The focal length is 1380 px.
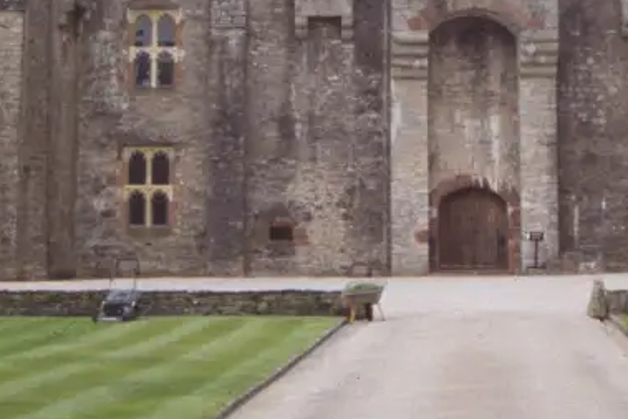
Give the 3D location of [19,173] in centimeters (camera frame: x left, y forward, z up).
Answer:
(761, 3696, 98)

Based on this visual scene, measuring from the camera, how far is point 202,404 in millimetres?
15683

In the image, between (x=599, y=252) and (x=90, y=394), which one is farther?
(x=599, y=252)

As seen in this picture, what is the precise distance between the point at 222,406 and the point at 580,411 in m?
3.93

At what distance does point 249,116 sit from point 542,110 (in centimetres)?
852

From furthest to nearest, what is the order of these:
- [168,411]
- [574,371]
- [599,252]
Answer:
[599,252], [574,371], [168,411]

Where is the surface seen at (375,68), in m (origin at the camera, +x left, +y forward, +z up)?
(-1.78, 40.31, 4.11)

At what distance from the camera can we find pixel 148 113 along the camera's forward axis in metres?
40.9

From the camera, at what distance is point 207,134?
4040 centimetres

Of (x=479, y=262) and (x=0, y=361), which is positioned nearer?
(x=0, y=361)

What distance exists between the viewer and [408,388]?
678 inches

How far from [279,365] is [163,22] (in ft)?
77.4

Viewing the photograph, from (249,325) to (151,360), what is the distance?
5.13m

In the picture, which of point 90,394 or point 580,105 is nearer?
point 90,394

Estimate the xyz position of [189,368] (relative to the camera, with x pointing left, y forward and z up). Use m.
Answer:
(1.60, 18.51, -2.06)

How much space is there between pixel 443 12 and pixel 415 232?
648cm

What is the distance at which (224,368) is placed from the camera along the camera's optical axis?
18718mm

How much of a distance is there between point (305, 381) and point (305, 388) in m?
0.58

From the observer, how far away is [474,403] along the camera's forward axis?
15.9 metres

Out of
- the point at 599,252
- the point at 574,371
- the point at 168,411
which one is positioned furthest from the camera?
the point at 599,252

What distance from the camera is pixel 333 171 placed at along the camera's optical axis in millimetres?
40311

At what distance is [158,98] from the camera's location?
134 ft

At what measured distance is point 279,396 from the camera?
55.4ft
